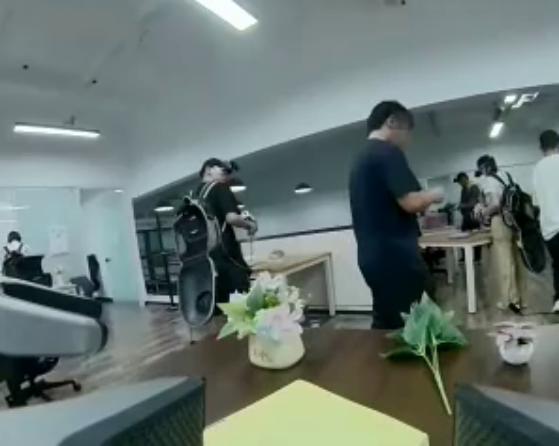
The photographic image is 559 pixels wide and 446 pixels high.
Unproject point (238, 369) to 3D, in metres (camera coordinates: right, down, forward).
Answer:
(-0.101, 0.331, 0.601)

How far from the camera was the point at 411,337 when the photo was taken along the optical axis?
50.3cm

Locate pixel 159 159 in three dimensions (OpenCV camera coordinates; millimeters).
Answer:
(-2147, -1142, 4941)

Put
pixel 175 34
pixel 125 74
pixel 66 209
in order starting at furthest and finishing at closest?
pixel 66 209
pixel 125 74
pixel 175 34

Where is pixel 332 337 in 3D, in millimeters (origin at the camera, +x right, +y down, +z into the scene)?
(133, 300, 695)

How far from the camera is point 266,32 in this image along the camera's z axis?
3261 mm

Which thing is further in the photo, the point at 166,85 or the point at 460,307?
the point at 166,85

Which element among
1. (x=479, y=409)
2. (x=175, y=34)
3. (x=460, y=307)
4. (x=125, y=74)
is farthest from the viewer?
(x=125, y=74)

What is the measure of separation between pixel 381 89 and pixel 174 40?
8.654 ft

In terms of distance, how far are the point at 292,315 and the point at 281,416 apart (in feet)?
0.758

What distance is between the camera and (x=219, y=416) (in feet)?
1.393

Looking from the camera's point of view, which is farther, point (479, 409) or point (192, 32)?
point (192, 32)

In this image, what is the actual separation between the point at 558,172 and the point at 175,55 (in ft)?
14.627

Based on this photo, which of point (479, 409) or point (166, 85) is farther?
point (166, 85)

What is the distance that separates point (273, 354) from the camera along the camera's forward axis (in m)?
0.574

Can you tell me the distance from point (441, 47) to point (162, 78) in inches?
150.26

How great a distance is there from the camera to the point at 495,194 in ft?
7.050

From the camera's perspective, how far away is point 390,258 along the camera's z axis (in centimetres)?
110.8

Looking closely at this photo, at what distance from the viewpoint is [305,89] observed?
322.6 centimetres

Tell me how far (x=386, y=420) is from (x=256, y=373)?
343 mm

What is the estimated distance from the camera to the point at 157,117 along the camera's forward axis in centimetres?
492.8

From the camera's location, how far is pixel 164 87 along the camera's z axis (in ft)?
14.209

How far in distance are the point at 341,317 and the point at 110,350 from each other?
8.809 feet
